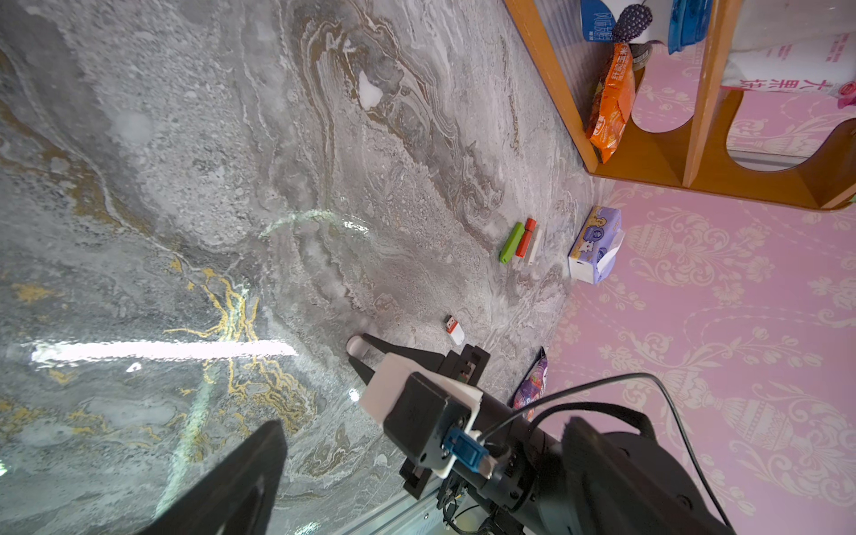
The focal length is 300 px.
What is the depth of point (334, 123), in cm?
19.1
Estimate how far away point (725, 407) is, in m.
0.621
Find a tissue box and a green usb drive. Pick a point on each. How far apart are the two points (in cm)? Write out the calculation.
Tissue box: pixel (598, 240), depth ≈ 62.8 cm
Green usb drive: pixel (515, 236), depth ≈ 41.6 cm
Offset in the image plane ≈ 23.9 cm
Depth offset = 62.8 - 41.6 = 21.2 cm
Distance = √(offset in the image plane² + depth offset²) = √(23.9² + 21.2²) = 31.9 cm
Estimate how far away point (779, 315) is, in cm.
59.9
